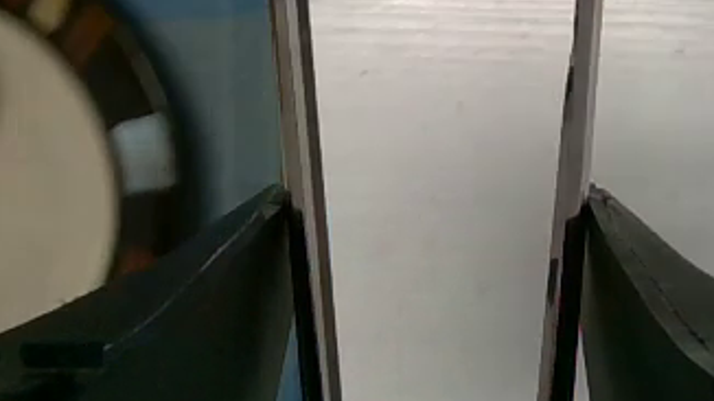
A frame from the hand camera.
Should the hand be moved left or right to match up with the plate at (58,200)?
That's left.

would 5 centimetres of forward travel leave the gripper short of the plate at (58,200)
yes

